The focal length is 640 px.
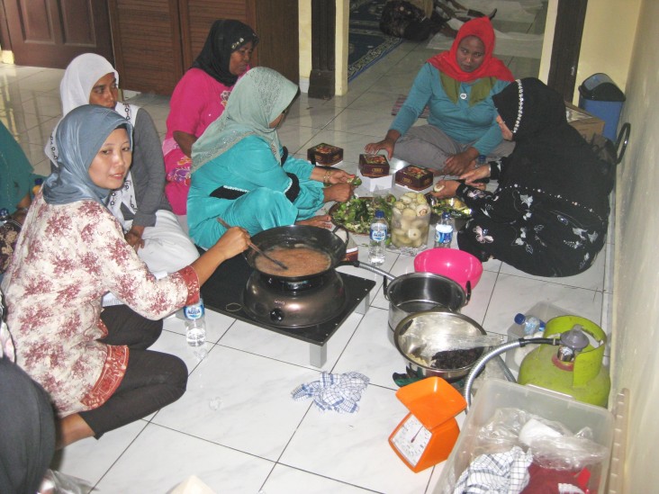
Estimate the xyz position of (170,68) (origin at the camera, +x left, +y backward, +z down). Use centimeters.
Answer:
(129, -517, -144)

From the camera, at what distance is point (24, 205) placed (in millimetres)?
2992

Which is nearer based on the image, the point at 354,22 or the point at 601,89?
the point at 601,89

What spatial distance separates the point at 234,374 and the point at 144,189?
984 millimetres

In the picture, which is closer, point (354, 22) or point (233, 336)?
point (233, 336)

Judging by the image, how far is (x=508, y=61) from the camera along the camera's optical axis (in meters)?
6.20

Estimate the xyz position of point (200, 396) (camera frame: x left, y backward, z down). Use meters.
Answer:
(0.47, -2.33, 0.55)

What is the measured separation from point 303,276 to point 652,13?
2.54m

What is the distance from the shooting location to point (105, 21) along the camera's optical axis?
5.39 meters

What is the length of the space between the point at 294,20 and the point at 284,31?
182 mm

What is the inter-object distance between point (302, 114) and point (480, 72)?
5.41 ft

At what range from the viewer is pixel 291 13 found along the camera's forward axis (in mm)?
5055

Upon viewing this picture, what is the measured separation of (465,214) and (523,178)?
1.57ft

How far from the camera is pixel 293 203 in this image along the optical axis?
307 centimetres

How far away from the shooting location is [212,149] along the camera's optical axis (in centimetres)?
286

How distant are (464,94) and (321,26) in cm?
178

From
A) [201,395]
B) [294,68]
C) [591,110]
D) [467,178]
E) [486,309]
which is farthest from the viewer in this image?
[294,68]

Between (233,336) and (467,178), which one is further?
(467,178)

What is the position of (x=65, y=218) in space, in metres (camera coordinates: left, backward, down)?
(0.75, -1.81, -0.08)

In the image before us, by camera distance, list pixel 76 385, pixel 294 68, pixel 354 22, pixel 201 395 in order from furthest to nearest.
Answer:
pixel 354 22, pixel 294 68, pixel 201 395, pixel 76 385

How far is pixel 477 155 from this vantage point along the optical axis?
380 cm

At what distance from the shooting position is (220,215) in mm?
2975

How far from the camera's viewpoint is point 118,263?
6.10 feet
